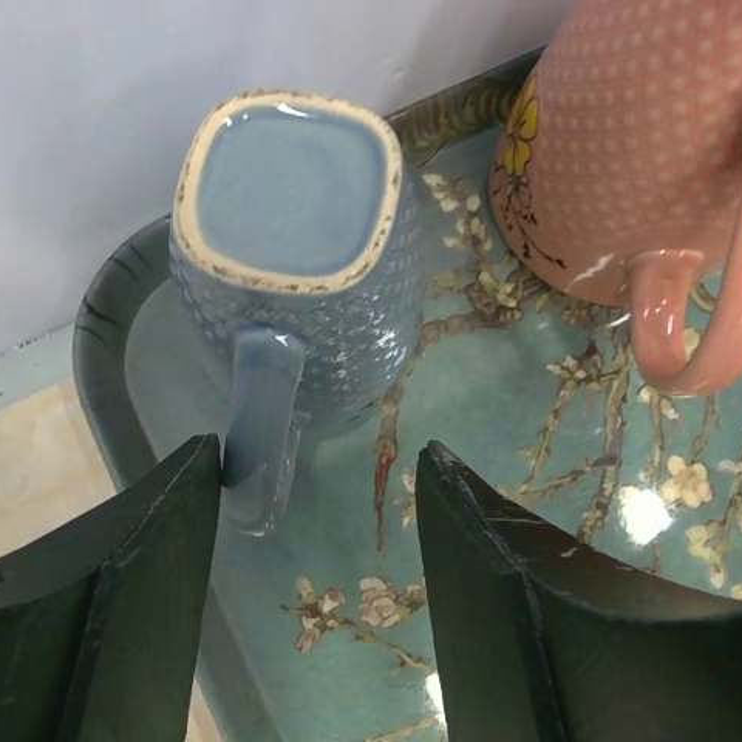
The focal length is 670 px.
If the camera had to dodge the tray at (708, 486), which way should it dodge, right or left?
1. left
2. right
1
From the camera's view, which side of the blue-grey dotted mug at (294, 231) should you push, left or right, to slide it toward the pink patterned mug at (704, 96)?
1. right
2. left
2
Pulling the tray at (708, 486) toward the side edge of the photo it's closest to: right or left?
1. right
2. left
1
